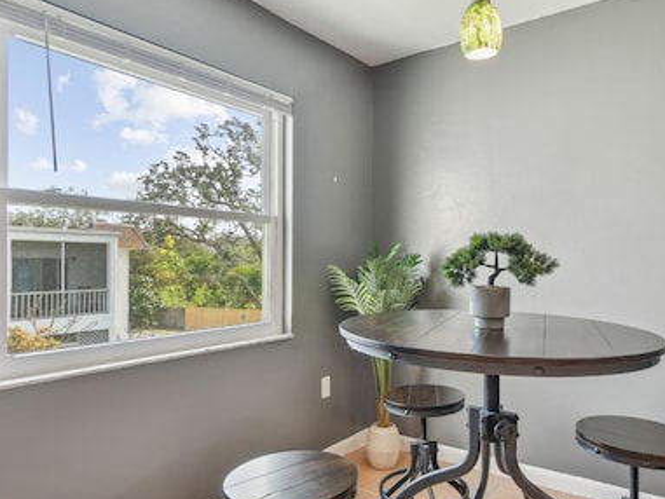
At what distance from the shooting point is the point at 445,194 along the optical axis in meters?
3.01

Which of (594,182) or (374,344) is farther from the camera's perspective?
(594,182)

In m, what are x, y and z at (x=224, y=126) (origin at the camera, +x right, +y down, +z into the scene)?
(-0.53, -0.62, 2.51)

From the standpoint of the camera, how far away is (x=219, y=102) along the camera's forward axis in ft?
8.06

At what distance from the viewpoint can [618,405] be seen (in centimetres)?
234

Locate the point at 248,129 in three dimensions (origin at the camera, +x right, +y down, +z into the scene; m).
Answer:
(-0.43, -0.63, 2.63)

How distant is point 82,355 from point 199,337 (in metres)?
0.52

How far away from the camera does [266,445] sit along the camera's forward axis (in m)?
2.57

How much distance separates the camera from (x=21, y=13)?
1.77m

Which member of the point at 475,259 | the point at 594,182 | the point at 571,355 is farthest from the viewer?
the point at 594,182

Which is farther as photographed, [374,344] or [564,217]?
[564,217]

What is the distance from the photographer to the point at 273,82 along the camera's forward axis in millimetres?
2667

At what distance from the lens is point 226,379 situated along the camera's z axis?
2398 millimetres

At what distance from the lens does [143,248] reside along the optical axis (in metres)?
2.15

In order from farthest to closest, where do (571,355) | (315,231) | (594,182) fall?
(315,231) > (594,182) > (571,355)

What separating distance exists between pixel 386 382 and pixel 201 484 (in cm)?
122

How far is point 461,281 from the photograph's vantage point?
1600mm

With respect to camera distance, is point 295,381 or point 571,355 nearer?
point 571,355

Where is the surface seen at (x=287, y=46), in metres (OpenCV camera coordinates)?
(-0.24, -1.13, 2.75)

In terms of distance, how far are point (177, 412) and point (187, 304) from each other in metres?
0.48

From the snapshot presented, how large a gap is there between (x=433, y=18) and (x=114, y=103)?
67.4 inches

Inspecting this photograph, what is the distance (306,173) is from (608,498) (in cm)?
234

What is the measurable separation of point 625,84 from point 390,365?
2.07m
